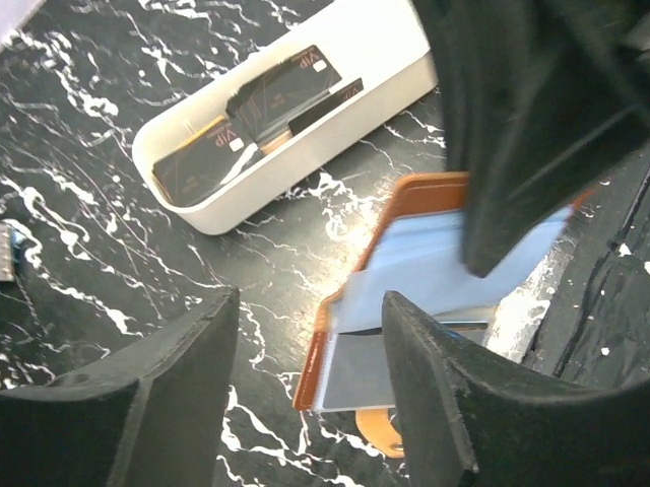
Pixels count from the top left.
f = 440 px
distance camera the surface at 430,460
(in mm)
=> About 90 mm.
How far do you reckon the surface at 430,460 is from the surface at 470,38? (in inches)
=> Best guess: 4.3 in.
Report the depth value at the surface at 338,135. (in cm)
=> Depth: 42.2 cm.
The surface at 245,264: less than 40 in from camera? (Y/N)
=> Y
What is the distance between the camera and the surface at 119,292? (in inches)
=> 17.2 in or so.
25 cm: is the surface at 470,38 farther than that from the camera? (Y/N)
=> N
